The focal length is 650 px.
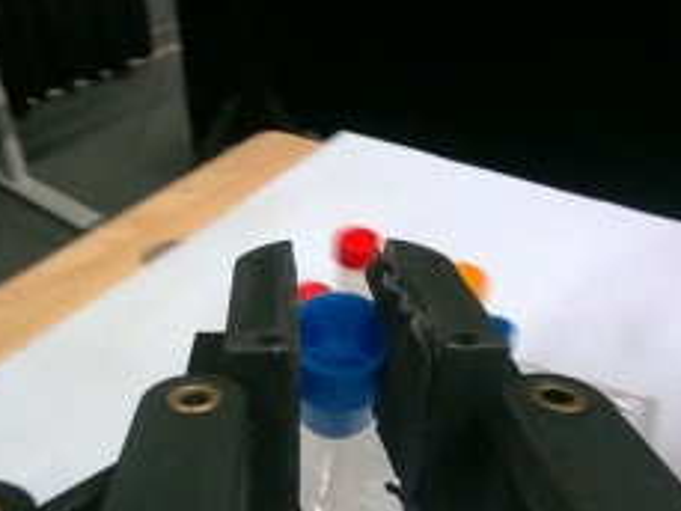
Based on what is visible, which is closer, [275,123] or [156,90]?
[275,123]

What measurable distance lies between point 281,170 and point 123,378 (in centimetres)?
32.3

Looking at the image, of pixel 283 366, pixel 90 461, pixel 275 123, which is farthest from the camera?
pixel 275 123

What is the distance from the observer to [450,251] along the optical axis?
0.513 m

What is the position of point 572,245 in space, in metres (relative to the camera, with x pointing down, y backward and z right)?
(-0.008, -0.524, 0.179)

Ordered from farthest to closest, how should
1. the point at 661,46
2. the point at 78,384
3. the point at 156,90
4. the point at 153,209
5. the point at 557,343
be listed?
the point at 156,90 > the point at 661,46 > the point at 153,209 > the point at 557,343 > the point at 78,384

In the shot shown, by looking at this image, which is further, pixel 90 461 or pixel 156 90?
pixel 156 90

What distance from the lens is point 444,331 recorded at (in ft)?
0.249

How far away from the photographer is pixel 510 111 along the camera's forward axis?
3.704 ft

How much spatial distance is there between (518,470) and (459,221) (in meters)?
0.491

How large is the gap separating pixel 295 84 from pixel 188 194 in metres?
1.007

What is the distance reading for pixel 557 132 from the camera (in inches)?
42.44

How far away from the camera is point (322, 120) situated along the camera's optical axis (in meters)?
1.536

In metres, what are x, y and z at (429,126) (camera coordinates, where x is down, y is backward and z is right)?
(-0.249, -1.282, 0.168)

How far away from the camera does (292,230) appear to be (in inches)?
20.87

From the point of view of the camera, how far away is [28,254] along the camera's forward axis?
1.540 metres

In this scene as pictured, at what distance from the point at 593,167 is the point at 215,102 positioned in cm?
92.7

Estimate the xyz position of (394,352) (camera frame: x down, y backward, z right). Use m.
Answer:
(0.013, -0.087, 0.007)

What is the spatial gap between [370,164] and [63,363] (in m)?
0.345

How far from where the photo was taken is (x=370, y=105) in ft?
4.544

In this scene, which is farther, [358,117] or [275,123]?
[275,123]

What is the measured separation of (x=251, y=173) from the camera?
64.9 centimetres

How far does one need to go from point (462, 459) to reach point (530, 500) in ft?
0.048
